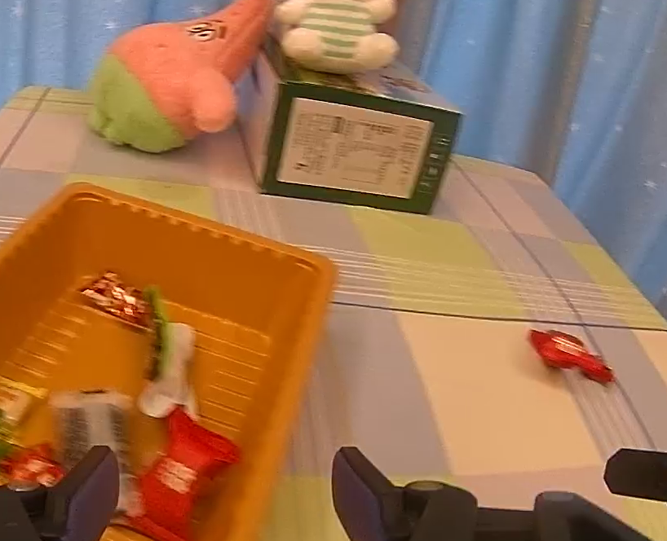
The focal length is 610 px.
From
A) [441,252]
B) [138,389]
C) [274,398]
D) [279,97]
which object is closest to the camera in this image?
[274,398]

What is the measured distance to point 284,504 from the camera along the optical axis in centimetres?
33.5

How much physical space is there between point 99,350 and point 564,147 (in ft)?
2.592

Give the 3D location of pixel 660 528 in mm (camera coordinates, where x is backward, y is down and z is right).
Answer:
(-394, 191, 265)

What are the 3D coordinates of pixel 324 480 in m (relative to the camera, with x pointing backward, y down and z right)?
(-0.359, 0.128, -0.003)

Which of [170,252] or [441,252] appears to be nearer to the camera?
[170,252]

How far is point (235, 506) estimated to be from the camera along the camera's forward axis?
0.853 feet

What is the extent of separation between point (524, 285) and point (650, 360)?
0.164 m

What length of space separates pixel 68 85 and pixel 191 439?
850mm

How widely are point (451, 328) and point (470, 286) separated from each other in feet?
0.270

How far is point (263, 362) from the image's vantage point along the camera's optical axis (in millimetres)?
430

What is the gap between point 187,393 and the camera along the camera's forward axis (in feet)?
1.180

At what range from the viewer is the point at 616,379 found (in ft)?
1.771

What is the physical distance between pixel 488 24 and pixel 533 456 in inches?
29.59

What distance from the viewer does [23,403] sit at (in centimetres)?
32.0

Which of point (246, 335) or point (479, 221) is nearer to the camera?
point (246, 335)

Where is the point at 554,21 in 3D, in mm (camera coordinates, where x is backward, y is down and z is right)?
(-856, -389, 360)

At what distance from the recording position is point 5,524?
2.97 inches

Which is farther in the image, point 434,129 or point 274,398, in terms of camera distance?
point 434,129

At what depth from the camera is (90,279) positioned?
1.456 feet

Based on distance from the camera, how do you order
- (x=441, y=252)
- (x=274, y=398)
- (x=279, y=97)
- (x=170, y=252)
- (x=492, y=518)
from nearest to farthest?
(x=492, y=518), (x=274, y=398), (x=170, y=252), (x=279, y=97), (x=441, y=252)

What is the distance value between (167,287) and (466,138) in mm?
722

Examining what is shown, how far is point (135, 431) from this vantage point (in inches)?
13.19
